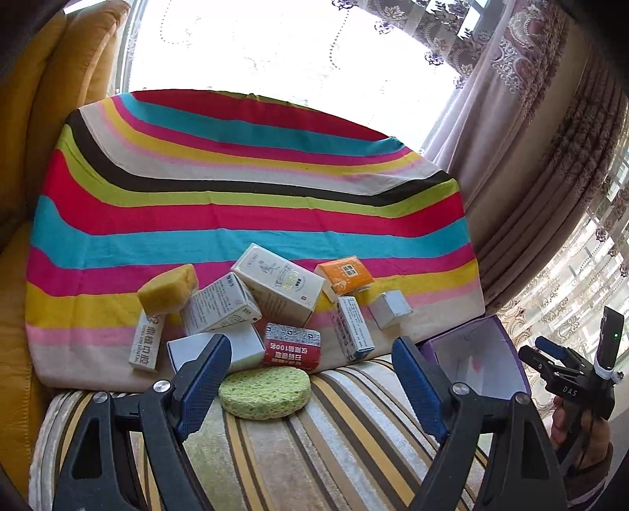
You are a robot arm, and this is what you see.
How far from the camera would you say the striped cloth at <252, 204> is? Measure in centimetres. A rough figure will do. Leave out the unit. 40
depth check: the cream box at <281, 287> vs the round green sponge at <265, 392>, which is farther cream box
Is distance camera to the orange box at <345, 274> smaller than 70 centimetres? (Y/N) Y.
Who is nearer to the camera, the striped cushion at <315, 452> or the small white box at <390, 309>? striped cushion
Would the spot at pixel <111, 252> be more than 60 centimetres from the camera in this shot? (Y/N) N.
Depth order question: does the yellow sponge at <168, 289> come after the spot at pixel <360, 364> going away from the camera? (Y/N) N.
